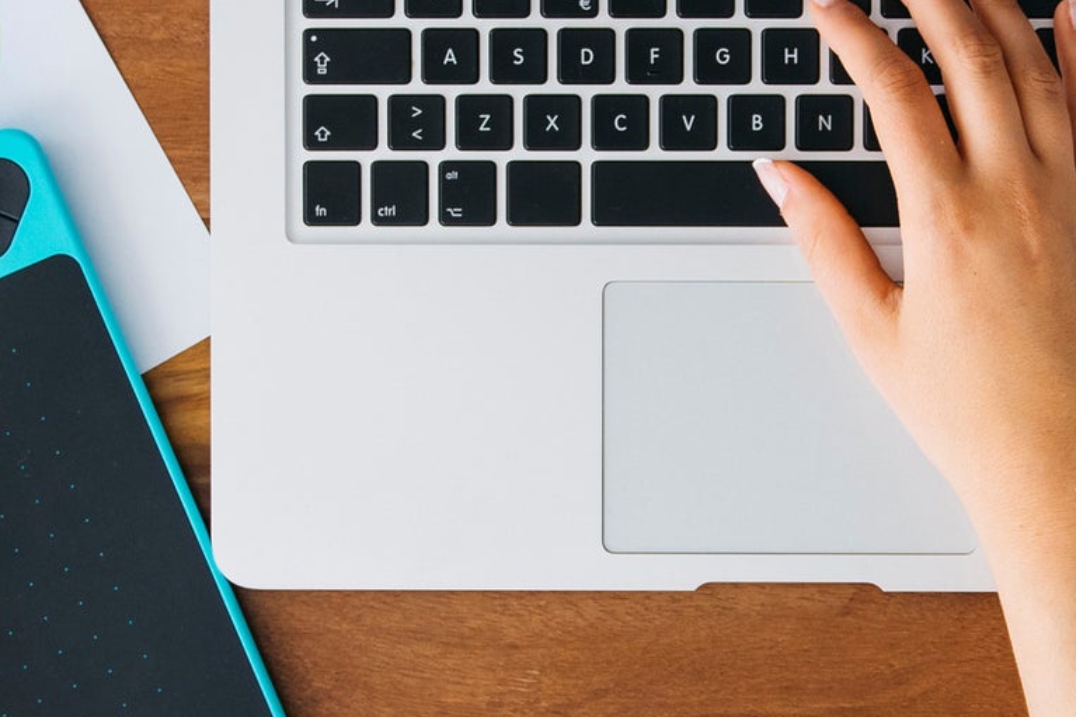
The straight-line distance between the laptop keyboard at (720, 49) and the spacebar key at (724, 194) is 1.5 inches.
The overall length of the spacebar key at (724, 194) works out to 3.2 inches.
